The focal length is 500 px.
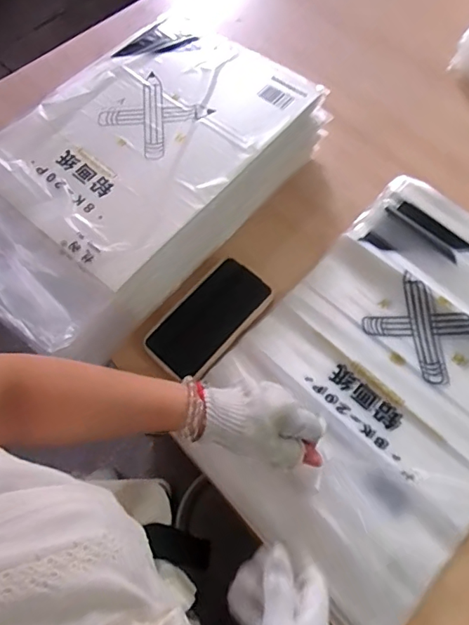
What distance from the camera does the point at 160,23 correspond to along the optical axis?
67.9cm

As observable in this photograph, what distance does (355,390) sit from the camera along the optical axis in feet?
1.95

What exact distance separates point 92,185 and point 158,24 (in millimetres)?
294

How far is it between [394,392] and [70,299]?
37.6 cm

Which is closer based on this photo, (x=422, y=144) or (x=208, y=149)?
(x=208, y=149)

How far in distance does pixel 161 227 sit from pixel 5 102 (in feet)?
1.67

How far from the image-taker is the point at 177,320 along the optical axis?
625 mm

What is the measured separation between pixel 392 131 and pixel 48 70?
62.5cm

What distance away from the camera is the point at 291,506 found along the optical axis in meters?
0.53

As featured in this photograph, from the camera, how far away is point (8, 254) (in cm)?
53.3

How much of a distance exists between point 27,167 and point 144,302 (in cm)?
21.7

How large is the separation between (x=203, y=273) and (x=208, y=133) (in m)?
0.18

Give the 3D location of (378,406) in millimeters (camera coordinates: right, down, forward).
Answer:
(161, 103, 587)

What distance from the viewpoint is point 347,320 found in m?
0.63

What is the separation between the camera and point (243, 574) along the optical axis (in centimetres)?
48.3

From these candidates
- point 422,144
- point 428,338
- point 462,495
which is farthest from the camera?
point 422,144

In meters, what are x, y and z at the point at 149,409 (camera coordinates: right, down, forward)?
(-0.077, 0.086, 0.453)

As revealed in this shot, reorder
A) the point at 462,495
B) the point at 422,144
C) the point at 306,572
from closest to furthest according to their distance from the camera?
1. the point at 306,572
2. the point at 462,495
3. the point at 422,144

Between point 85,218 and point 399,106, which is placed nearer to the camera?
point 85,218

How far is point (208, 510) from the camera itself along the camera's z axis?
1.07 meters

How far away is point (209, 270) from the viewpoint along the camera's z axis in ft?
2.13

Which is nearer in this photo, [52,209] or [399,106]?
[52,209]

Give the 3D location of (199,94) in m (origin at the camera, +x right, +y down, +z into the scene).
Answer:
(-0.046, -0.287, 0.626)
